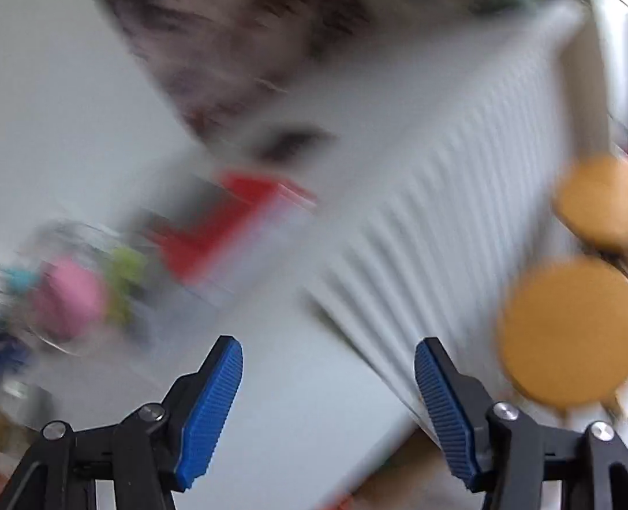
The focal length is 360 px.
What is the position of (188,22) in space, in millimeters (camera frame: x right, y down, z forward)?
(-323, -587, 721)

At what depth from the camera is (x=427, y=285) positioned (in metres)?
0.527

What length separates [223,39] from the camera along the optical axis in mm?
790

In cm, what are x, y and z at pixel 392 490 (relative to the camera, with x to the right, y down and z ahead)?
(26.1, 80.8, 100.4)

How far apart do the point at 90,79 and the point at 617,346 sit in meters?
1.172

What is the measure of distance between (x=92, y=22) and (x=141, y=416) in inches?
33.68

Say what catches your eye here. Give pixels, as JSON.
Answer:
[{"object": "red book", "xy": [234, 216]}]

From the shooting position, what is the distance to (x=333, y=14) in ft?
3.032

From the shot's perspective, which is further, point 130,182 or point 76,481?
point 130,182

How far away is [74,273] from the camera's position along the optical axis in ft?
1.422

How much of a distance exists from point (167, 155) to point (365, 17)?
781 millimetres

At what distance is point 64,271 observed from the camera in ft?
1.387

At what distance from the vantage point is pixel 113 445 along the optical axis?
0.209ft

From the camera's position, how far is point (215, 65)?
80.3cm

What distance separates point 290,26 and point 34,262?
905 mm

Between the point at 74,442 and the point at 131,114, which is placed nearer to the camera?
the point at 74,442

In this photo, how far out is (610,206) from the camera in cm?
62.7

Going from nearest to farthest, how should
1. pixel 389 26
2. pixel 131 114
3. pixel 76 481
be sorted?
pixel 76 481
pixel 131 114
pixel 389 26
